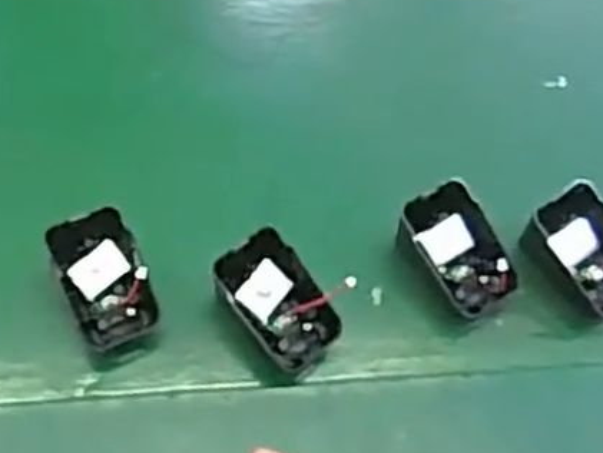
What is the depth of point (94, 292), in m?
0.489
